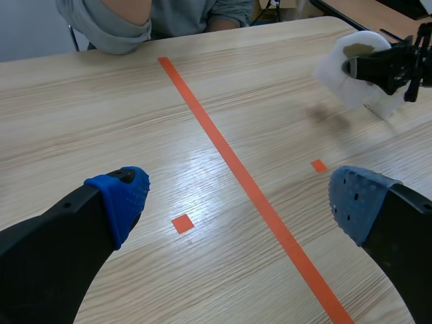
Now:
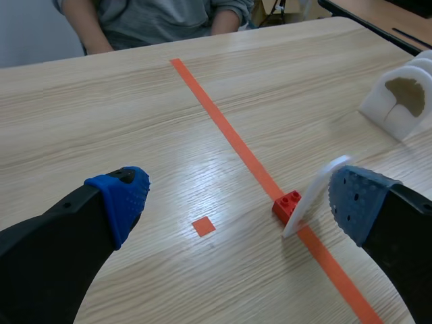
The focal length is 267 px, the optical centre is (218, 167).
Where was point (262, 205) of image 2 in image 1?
[241, 204]
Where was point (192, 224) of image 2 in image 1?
[172, 221]
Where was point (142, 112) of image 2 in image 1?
[127, 110]
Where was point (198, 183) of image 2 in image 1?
[179, 181]
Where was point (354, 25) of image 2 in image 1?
[343, 26]
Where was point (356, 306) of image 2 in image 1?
[325, 301]
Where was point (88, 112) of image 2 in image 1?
[74, 110]
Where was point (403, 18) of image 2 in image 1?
[392, 19]
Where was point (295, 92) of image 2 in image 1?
[280, 92]
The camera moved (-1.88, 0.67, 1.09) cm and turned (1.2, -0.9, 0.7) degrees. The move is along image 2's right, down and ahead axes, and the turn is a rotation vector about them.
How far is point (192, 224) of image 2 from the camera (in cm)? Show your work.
Match in image 1: (172, 221)
Lens distortion: small
Corrected for the turn = (172, 221) rotated by (-1.2, 0.9, -0.7) degrees = (177, 227)
Disparity in x = 177 − 192 = -15 px
Pixels from centre = 177 − 218 = -41 px
Depth = (focal length × move right − pixels from centre × move ahead) / disparity = (267 × (-1.88) − (-41) × 1.09) / (-15) = (-501.96 − (-44.69)) / (-15) = -457.27 / (-15) = 30.5 cm
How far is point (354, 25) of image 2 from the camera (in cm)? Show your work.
Match in image 1: (343, 26)
Lens distortion: small
Corrected for the turn = (343, 26) rotated by (-1.2, 0.9, -0.7) degrees = (345, 31)
Disparity in x = 345 − 354 = -9 px, too small to triangulate
Depth by eye ≈ 68.8 cm
